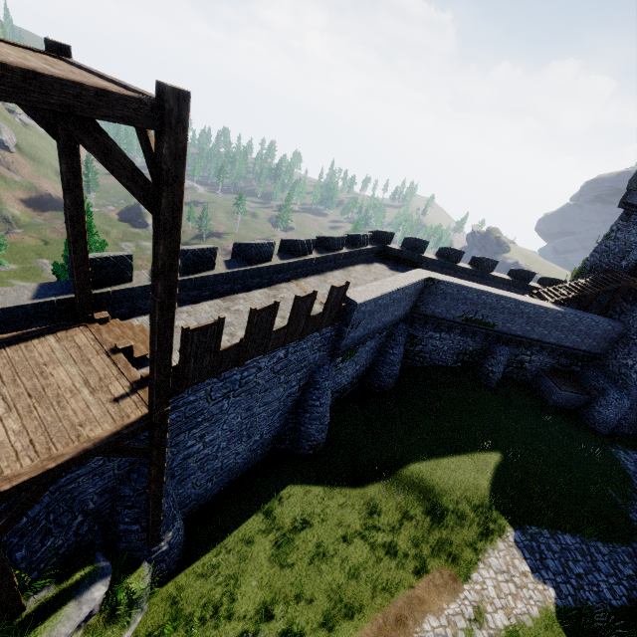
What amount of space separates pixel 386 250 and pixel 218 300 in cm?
1406

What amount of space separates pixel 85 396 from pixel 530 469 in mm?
21075

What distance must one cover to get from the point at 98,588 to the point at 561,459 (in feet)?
75.7

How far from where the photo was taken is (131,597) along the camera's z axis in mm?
9094

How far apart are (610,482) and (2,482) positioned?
2682 centimetres

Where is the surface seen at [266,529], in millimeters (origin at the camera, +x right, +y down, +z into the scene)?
(-2160, 8701, 13164)

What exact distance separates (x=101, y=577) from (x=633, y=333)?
106 ft

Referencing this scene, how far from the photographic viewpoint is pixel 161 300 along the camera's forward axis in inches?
208

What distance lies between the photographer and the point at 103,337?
8.26m

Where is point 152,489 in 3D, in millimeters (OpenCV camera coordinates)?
(-4219, 4346, 8109)

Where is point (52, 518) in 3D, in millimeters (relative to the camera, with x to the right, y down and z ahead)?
(-6188, 4638, 7402)

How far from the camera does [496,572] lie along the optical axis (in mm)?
12516

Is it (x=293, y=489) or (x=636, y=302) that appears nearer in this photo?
(x=293, y=489)

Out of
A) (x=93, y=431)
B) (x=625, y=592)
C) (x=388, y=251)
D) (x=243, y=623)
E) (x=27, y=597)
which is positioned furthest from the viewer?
(x=388, y=251)

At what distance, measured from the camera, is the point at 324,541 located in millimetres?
12977

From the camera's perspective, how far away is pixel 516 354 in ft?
80.1

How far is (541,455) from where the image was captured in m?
19.0

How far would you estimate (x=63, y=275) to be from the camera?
1570cm

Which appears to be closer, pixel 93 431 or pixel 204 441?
pixel 93 431

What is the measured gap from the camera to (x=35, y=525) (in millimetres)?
7055

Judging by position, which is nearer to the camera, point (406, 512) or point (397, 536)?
point (397, 536)

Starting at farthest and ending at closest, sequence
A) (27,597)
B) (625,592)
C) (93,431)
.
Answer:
(625,592) → (27,597) → (93,431)

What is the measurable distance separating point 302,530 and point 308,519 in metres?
0.57
